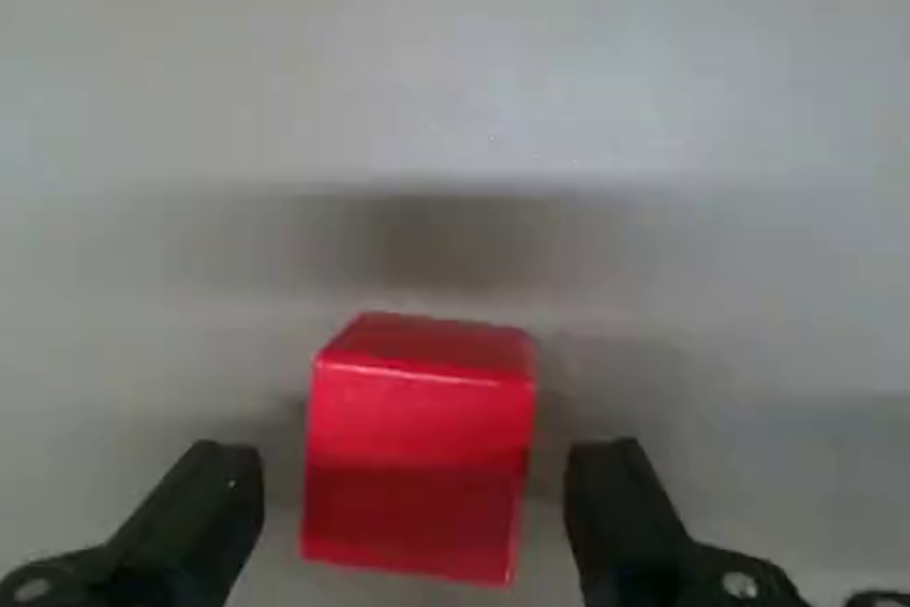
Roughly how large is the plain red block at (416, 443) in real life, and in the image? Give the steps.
Actual size ≈ 6.2 cm
Opposite edges: (400, 573), (433, 319)
Size in the image = √((433 - 400)² + (573 - 319)²) = 256 px
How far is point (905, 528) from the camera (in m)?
0.199
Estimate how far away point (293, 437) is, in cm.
20.6
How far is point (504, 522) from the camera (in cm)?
15.5
